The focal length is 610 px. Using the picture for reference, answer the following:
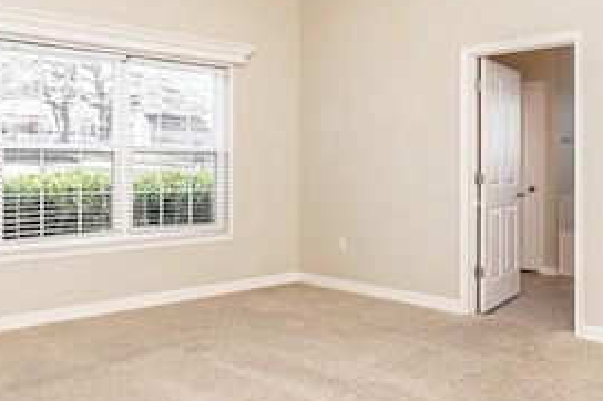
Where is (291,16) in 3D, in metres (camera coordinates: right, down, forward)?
(-0.06, -1.79, 5.89)

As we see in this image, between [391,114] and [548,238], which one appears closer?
[391,114]

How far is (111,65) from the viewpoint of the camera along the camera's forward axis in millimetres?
5091

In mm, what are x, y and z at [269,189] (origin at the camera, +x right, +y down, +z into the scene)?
(-250, -121, 5878)

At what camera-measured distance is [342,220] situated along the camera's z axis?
18.3 ft

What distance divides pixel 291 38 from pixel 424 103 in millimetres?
1740

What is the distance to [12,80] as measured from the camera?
15.5ft

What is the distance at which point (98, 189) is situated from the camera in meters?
5.10

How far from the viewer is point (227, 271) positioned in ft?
18.6

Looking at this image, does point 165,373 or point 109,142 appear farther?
point 109,142

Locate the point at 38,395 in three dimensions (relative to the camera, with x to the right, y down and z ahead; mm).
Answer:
(-1246, 950, 3429)

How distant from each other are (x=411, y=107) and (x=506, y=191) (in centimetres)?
106

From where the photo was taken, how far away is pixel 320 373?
348cm

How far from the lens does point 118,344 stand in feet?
13.9

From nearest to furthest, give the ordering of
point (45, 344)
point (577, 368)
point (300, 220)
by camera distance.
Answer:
point (577, 368)
point (45, 344)
point (300, 220)

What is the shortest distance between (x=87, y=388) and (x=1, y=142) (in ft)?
6.71

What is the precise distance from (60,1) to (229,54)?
4.31ft

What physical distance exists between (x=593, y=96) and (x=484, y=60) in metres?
1.05

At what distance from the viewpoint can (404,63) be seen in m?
4.90

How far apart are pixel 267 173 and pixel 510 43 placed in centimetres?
266

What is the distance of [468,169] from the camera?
448cm

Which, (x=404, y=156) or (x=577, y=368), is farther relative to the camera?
(x=404, y=156)

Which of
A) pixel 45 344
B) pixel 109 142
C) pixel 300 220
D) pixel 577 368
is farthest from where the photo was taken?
pixel 300 220
